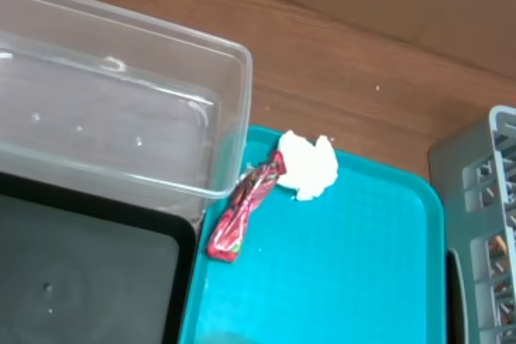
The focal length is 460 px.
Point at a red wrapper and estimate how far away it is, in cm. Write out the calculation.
Position in the image: (257, 185)
Endpoints: (216, 258), (276, 151)
Size in the image = √((276 - 216)² + (258 - 151)²) = 123 px
Actual size ≈ 13.9 cm
Depth = focal length · actual size / size in the image = 460 · 13.9 / 123 = 52.0 cm
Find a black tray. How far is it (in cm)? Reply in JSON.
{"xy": [37, 271], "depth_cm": 45.8}
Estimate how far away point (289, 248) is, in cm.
53.4
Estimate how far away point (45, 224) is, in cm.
47.5
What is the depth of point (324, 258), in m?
0.540
